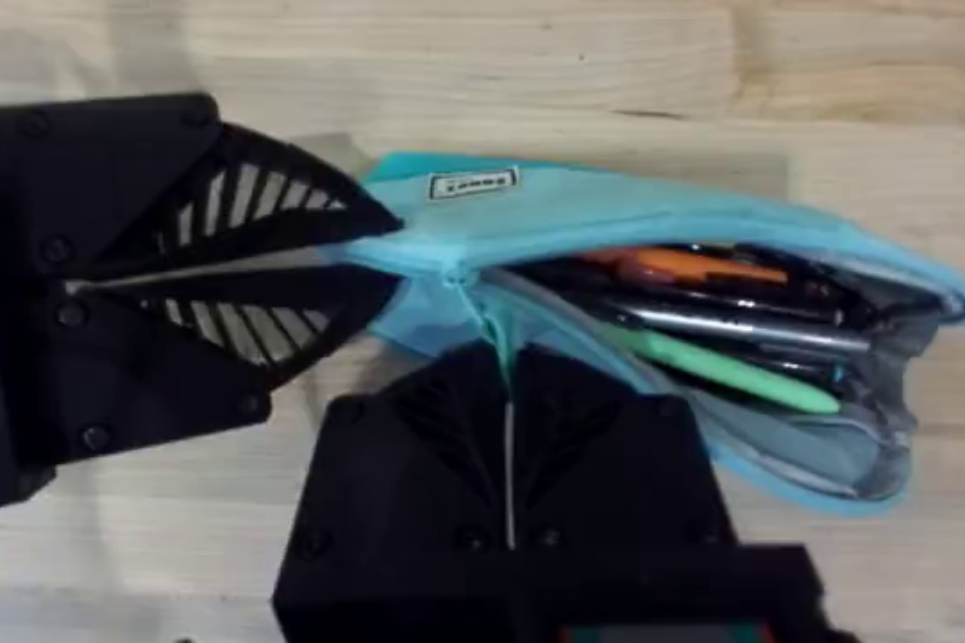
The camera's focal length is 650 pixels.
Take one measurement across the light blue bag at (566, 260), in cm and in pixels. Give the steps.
Physical size: about 21.9 cm
Opposite edges: (367, 182), (901, 392)
Size in pixels = sqrt((901 - 367)^2 + (392 - 182)^2) = 574 px
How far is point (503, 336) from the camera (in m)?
0.166
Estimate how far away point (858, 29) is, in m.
0.278
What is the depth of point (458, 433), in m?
0.127
